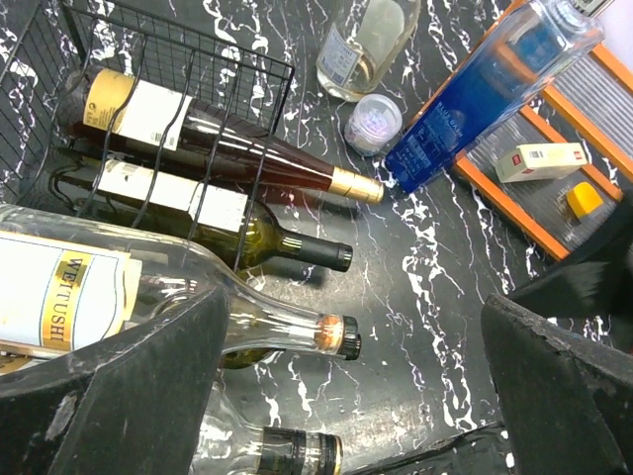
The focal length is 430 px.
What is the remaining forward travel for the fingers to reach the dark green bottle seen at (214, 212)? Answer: Approximately 181 mm.
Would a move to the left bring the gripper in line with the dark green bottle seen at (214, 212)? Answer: Yes.
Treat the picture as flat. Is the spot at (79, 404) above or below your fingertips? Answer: Below.
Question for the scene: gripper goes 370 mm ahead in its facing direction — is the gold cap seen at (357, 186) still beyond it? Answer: No.
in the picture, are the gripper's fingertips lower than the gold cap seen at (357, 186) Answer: Yes.
